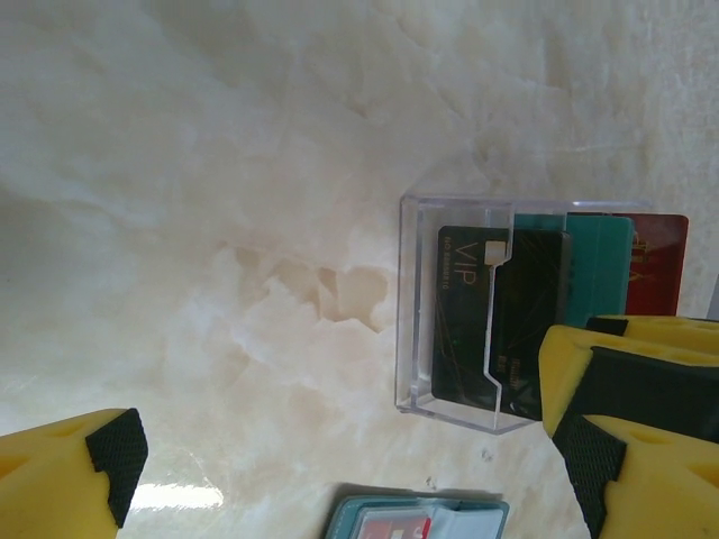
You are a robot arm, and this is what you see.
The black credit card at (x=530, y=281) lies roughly 129 millimetres from the fingertips.
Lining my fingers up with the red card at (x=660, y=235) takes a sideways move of 149 millimetres to the right.
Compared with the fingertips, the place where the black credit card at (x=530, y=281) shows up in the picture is higher.
